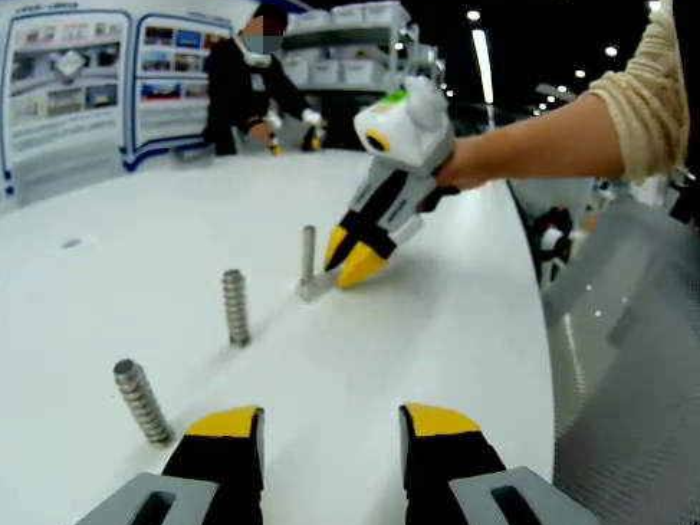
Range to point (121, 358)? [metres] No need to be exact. I'd say 0.17 metres.
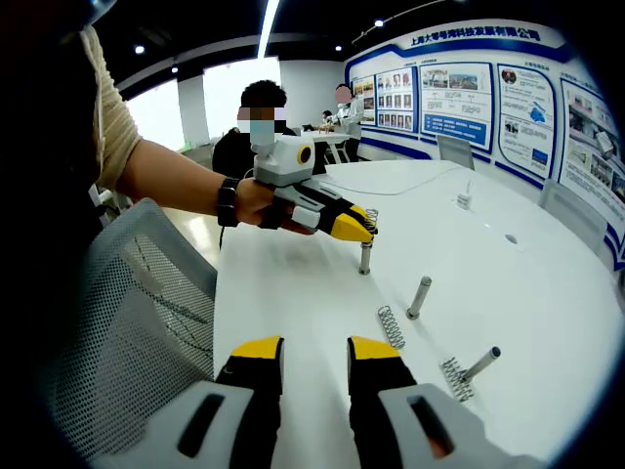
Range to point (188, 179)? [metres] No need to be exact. I'd say 0.26 metres.
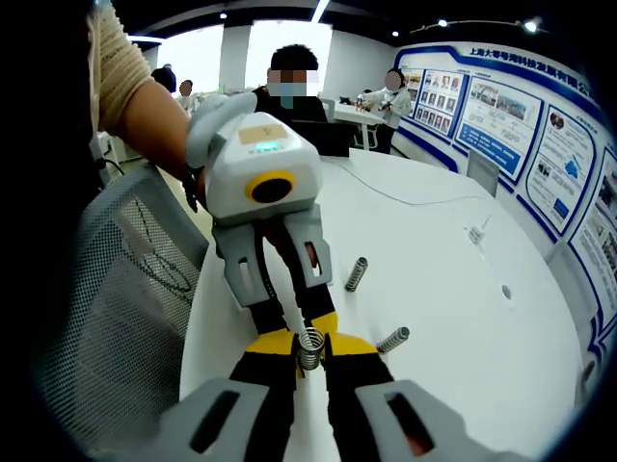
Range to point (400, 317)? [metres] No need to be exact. I'd say 0.24 metres.
